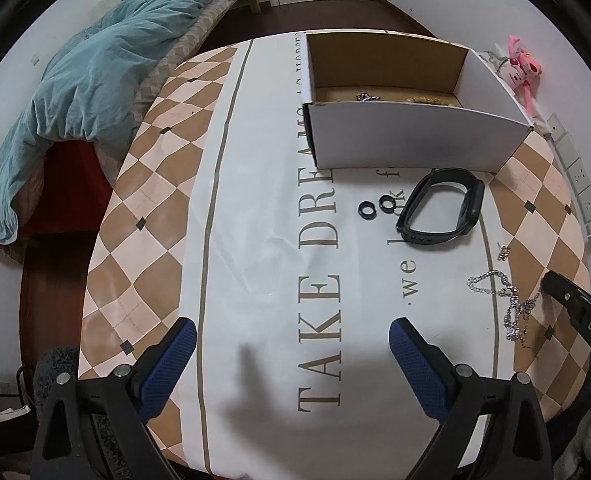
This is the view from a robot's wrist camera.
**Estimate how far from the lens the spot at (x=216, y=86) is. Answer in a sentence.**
From the viewpoint of this photo, the spot at (x=216, y=86) is 0.263m away.

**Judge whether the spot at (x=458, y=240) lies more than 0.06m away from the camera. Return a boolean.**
true

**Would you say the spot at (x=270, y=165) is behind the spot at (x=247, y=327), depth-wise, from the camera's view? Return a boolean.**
true

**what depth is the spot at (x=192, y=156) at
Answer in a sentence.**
The camera is separated from the spot at (x=192, y=156) by 0.222m.

